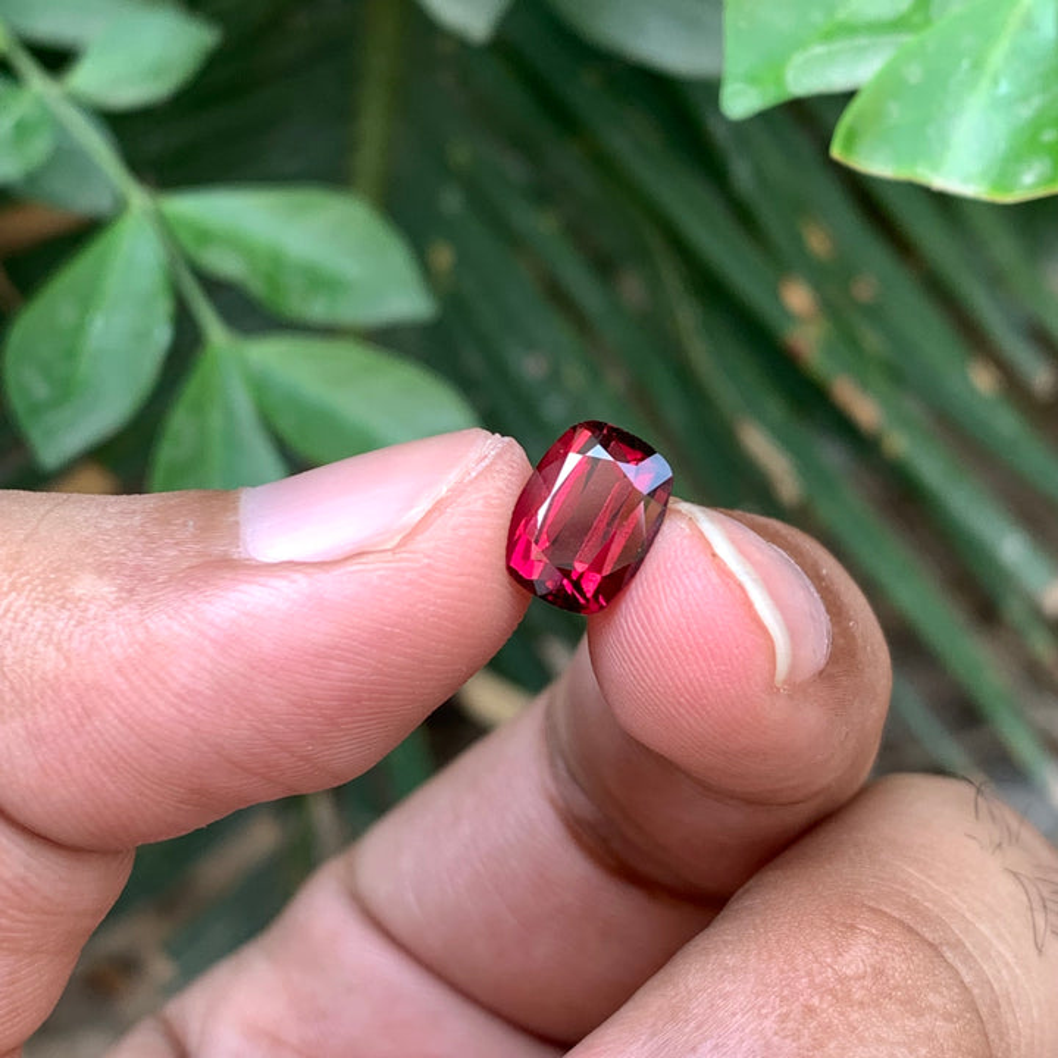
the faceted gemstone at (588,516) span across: 0.8 cm
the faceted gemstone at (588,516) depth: 9.0 cm
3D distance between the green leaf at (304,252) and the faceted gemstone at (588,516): 3.1 cm
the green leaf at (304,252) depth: 10.6 cm
